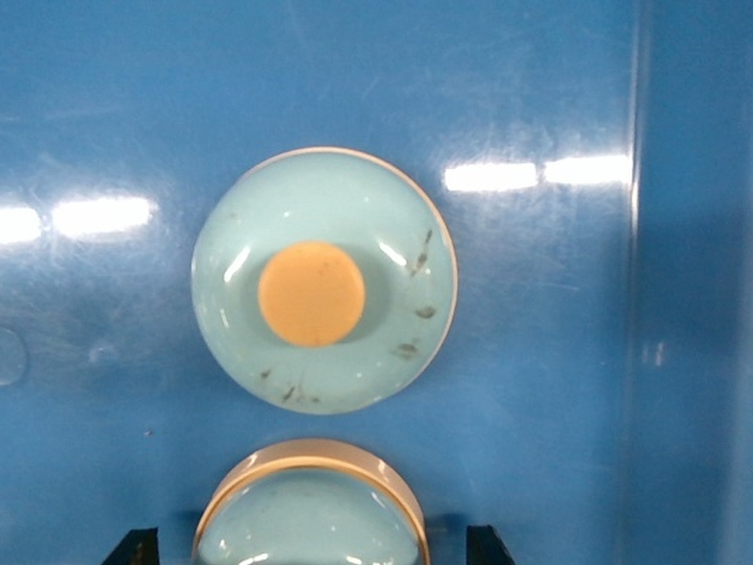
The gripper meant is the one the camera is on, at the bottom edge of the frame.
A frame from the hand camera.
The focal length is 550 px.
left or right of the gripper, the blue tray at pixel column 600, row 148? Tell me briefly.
Right for the blue tray.
